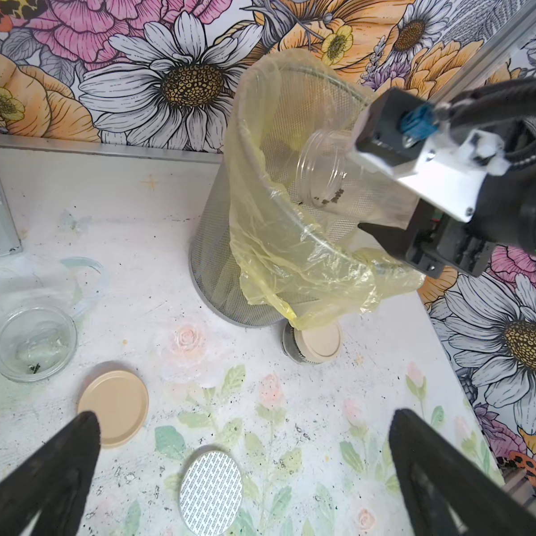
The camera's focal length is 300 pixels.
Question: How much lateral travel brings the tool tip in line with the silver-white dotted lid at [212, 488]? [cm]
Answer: Left by 4.6 cm

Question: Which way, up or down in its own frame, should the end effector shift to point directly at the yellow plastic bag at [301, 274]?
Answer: Down

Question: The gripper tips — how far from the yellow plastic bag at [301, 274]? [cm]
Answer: 17.2 cm

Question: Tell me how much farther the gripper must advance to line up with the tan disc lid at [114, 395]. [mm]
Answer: 196 mm

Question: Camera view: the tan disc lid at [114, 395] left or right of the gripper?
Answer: Left

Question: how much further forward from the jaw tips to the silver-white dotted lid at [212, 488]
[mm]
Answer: 151 mm

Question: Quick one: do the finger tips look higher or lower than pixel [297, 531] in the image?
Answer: Higher

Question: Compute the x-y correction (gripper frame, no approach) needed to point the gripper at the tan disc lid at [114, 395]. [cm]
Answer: Left by 16.6 cm, down by 21.7 cm

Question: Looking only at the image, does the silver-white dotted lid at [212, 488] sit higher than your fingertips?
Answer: No

